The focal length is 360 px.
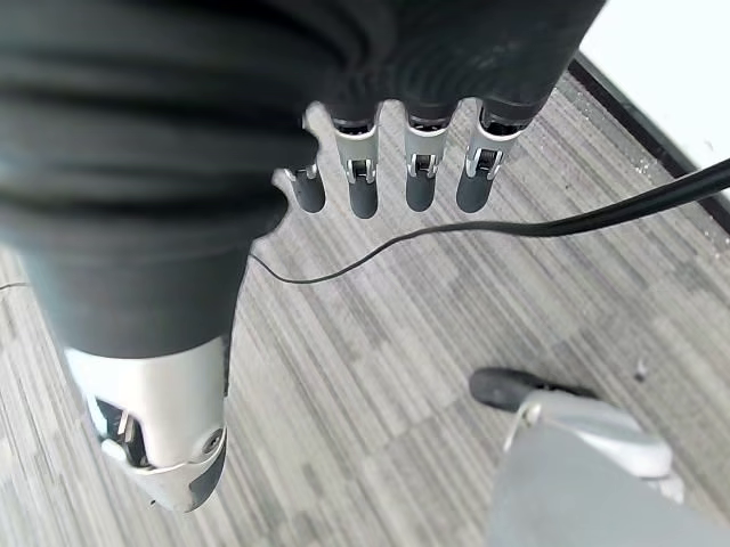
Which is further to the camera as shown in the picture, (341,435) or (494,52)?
(341,435)

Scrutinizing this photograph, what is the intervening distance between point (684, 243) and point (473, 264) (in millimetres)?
289

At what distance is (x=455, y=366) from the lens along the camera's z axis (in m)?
0.60

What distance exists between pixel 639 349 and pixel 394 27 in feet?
2.09

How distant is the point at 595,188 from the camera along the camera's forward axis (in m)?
0.57

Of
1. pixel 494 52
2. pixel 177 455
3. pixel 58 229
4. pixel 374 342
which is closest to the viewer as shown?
pixel 58 229

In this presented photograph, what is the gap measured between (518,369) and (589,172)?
331mm

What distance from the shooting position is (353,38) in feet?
0.17

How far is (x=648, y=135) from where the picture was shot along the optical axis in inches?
20.62

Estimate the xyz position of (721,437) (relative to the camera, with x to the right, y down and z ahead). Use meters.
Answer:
(0.508, 0.198, 0.478)

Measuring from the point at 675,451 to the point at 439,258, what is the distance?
0.42 meters

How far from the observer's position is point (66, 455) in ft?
2.93

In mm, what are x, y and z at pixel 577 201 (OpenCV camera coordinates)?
(367, -142, 573)

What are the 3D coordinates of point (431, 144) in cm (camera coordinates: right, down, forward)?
(3.5, -5.9, 14.5)

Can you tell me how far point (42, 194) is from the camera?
42 millimetres

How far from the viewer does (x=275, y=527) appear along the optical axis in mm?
679

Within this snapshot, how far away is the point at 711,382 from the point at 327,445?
0.58m

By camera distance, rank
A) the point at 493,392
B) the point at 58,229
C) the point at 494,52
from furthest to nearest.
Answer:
the point at 493,392
the point at 494,52
the point at 58,229

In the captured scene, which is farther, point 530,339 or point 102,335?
point 530,339

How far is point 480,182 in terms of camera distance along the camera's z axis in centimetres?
16.0

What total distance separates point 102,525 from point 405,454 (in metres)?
0.74

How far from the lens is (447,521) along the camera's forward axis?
579 mm
